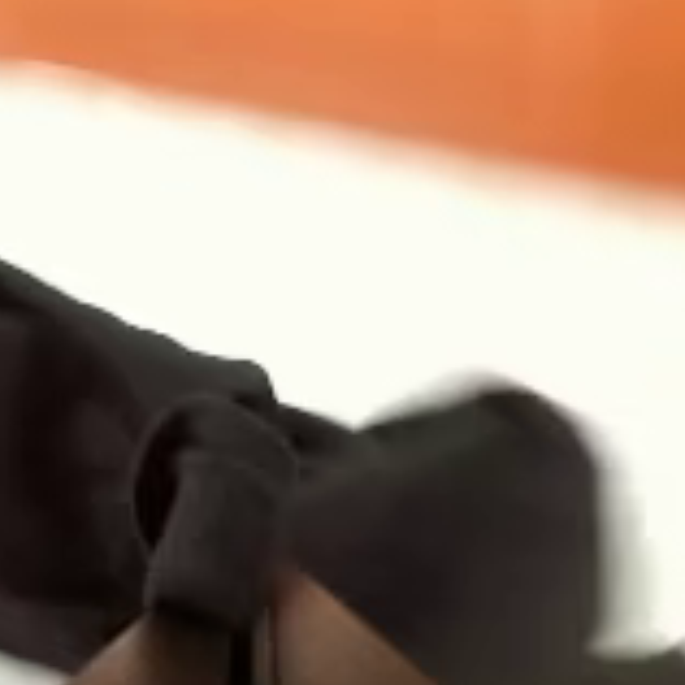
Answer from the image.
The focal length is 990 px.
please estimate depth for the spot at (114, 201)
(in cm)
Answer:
About 69.7 centimetres
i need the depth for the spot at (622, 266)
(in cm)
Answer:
About 59.8 centimetres
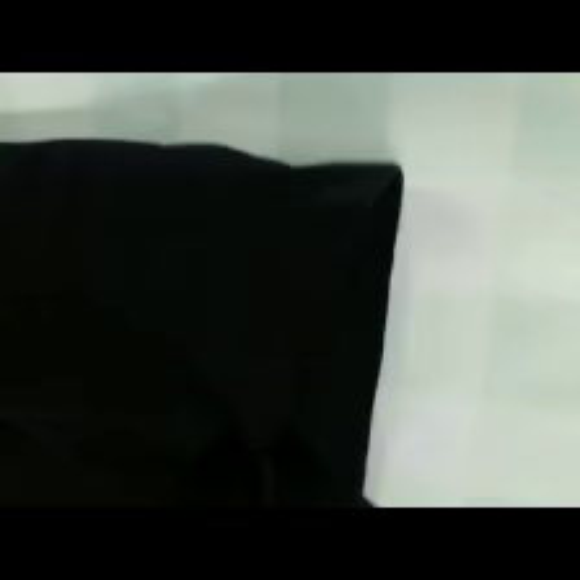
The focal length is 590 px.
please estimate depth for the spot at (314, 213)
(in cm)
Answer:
About 22.2 centimetres
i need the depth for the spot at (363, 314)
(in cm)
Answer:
About 22.6 centimetres
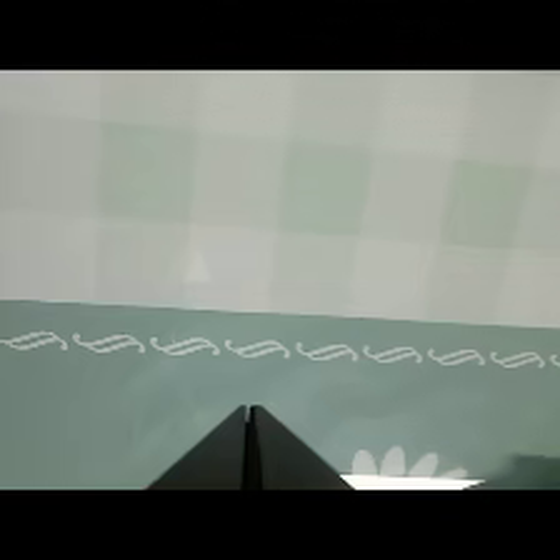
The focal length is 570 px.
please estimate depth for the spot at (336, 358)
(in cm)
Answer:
About 30.2 centimetres
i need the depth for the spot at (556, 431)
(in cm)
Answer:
About 34.2 centimetres
